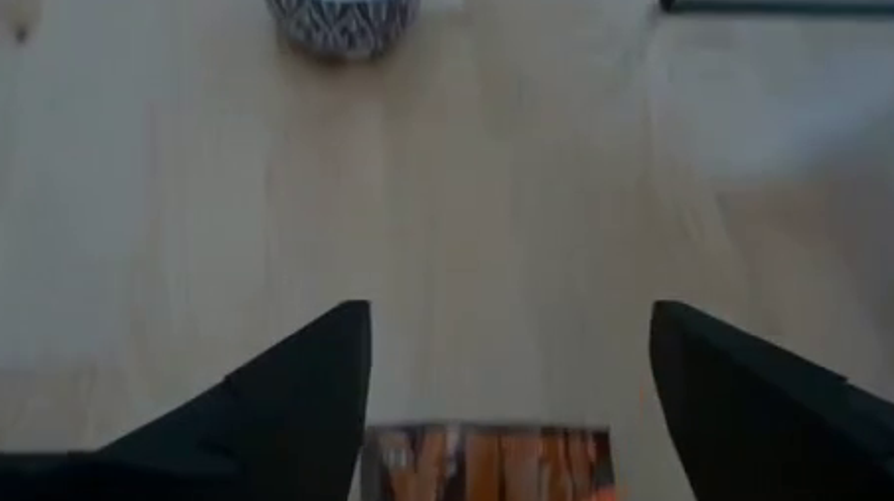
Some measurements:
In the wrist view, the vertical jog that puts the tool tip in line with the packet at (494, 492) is seven centimetres down.
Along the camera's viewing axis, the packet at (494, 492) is seventeen centimetres out.
